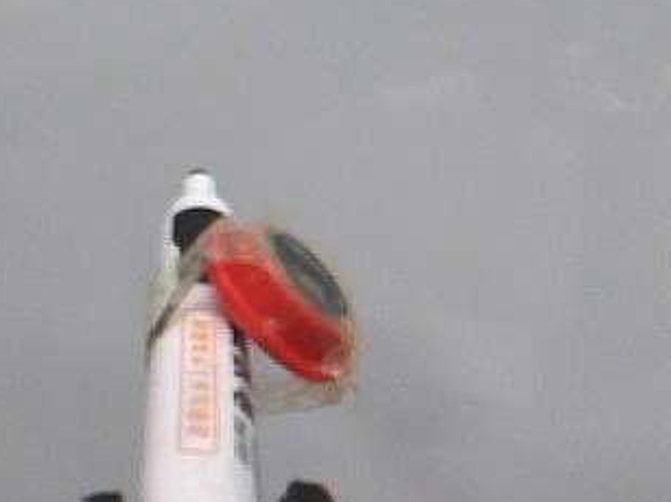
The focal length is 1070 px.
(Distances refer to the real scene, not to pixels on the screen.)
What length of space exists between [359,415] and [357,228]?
0.05 m

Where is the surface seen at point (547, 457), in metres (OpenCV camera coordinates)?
(0.045, 0.044, 0.234)

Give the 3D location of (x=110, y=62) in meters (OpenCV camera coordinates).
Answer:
(-0.056, -0.047, 0.262)

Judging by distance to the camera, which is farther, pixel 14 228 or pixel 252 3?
pixel 14 228

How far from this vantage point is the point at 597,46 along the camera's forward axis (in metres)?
0.20

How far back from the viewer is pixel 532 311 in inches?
8.86

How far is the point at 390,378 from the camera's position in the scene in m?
0.25

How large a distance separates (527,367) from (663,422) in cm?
2.8

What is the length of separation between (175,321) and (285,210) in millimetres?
105

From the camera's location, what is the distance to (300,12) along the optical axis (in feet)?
0.75

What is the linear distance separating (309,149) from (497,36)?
0.05m

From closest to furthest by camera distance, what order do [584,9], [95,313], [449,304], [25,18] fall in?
[584,9] → [449,304] → [25,18] → [95,313]

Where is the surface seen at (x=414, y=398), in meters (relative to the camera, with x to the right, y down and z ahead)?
(0.018, 0.034, 0.248)

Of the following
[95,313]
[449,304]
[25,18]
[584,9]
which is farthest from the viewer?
[95,313]

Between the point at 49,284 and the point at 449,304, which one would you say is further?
the point at 49,284

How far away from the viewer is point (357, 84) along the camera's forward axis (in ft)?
0.75

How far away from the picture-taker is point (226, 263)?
0.496 ft

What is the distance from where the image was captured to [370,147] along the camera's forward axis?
0.760ft

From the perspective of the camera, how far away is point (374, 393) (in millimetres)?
254

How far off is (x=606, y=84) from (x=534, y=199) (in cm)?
2.7

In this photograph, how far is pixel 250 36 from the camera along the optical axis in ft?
0.78

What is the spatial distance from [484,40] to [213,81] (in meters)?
0.07

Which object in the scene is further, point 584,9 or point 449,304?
point 449,304
